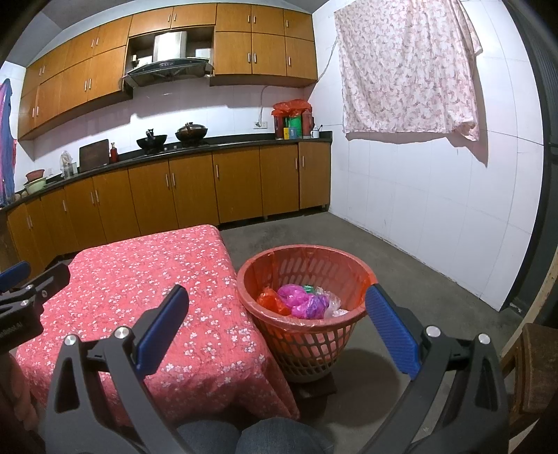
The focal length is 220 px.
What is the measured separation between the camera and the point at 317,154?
2.00m

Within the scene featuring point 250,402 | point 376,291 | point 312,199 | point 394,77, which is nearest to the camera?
point 376,291

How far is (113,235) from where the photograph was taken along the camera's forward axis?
152.9 cm

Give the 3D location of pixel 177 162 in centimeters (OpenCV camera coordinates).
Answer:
(-82.5, -53.8, 157.1)

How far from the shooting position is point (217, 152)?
65.78 inches

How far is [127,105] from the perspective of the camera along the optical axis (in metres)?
1.59

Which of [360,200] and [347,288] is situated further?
[360,200]

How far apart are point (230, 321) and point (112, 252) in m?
0.50

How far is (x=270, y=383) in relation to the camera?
0.27m

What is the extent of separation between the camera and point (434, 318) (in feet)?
2.54

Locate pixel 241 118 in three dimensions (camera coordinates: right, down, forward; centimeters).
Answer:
(-39.9, -120.3, 212.9)

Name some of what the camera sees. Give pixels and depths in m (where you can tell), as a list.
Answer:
- orange plastic basket (363, 276): 0.428 m
- wooden stool (534, 353)
- red flowered cloth (140, 279): 0.402 m

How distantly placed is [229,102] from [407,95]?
177.5 cm

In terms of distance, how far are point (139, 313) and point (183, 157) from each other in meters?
1.56

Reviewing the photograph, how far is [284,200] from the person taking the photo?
2.05m

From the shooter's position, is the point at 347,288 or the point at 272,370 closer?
the point at 272,370

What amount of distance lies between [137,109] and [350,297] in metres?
2.48

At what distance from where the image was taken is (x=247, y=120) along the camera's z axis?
2.16 metres
